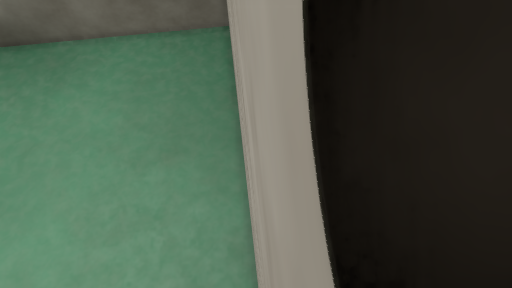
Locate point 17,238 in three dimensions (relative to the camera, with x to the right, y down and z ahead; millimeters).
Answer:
(-804, 319, 1153)

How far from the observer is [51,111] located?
1435 millimetres

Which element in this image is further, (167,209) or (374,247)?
(167,209)

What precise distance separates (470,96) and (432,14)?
0.026 meters

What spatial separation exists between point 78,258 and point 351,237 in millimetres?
1167

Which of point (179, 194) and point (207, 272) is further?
point (179, 194)

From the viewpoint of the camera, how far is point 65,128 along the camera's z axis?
1387 mm

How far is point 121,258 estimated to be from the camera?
1112 millimetres

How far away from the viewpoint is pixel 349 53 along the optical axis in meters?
0.158

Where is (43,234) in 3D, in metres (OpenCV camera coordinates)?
(-0.720, 0.307, 1.159)

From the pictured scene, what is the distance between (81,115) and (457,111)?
1548 millimetres

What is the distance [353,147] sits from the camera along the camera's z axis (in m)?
0.167

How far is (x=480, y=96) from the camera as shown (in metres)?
0.076

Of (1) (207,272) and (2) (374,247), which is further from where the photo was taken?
(1) (207,272)

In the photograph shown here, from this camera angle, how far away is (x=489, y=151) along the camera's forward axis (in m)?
0.075

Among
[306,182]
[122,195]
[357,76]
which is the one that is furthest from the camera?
[122,195]

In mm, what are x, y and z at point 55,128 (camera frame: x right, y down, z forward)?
(-814, -63, 1388)

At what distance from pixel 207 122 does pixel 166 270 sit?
58.1 cm

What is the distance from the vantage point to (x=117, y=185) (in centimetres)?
124.9

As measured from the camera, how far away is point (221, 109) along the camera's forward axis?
142.2 cm

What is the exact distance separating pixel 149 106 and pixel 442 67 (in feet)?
4.737

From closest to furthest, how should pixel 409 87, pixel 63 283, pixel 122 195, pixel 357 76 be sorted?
pixel 409 87 → pixel 357 76 → pixel 63 283 → pixel 122 195
